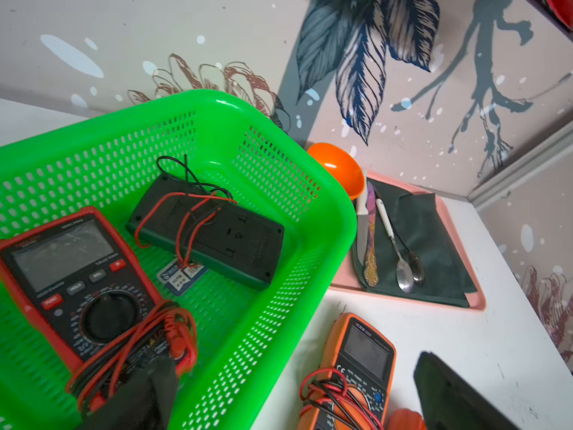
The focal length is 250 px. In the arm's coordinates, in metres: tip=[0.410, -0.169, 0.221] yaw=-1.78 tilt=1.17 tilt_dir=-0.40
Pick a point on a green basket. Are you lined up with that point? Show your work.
Green basket: at (213, 117)
Where the gripper would land if lowered straight down: (224, 397)
Error right in the image ≈ -0.068 m
Error up in the image ≈ 0.295 m
Image right, in the arm's axes = (cos(yaw), sin(yaw)) = (cos(-1.78), sin(-1.78)) = (-0.208, -0.978)
Image up, in the arm's axes = (-sin(yaw), cos(yaw)) = (0.978, -0.208)
Move = error right × image right + error up × image up = -0.068 × (-0.208, -0.978) + 0.295 × (0.978, -0.208) = (0.303, 0.005) m
New position = tip + move = (0.410, -0.169) + (0.303, 0.005) = (0.713, -0.164) m
Distance to move = √(0.303² + 0.005²) = 0.303 m
Lined up (within 0.02 m)? 0.303 ≥ 0.02, so no
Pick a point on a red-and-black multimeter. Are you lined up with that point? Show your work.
Red-and-black multimeter: at (72, 282)
Where the gripper would land if lowered straight down: (224, 397)
Error right in the image ≈ -0.129 m
Error up in the image ≈ 0.071 m
Image right, in the arm's axes = (cos(yaw), sin(yaw)) = (cos(-1.78), sin(-1.78)) = (-0.208, -0.978)
Image up, in the arm's axes = (-sin(yaw), cos(yaw)) = (0.978, -0.208)
Move = error right × image right + error up × image up = -0.129 × (-0.208, -0.978) + 0.071 × (0.978, -0.208) = (0.096, 0.111) m
New position = tip + move = (0.410, -0.169) + (0.096, 0.111) = (0.506, -0.058) m
Distance to move = √(0.096² + 0.111²) = 0.147 m
Lined up (within 0.02 m)? 0.147 ≥ 0.02, so no
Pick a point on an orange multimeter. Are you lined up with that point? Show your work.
Orange multimeter: at (362, 375)
Where the gripper would land if lowered straight down: (224, 397)
Error right in the image ≈ 0.155 m
Error up in the image ≈ 0.027 m
Image right, in the arm's axes = (cos(yaw), sin(yaw)) = (cos(-1.78), sin(-1.78)) = (-0.208, -0.978)
Image up, in the arm's axes = (-sin(yaw), cos(yaw)) = (0.978, -0.208)
Move = error right × image right + error up × image up = 0.155 × (-0.208, -0.978) + 0.027 × (0.978, -0.208) = (-0.006, -0.157) m
New position = tip + move = (0.410, -0.169) + (-0.006, -0.157) = (0.404, -0.326) m
Distance to move = √((-0.006)² + (-0.157)²) = 0.157 m
Lined up (within 0.02 m)? 0.157 ≥ 0.02, so no
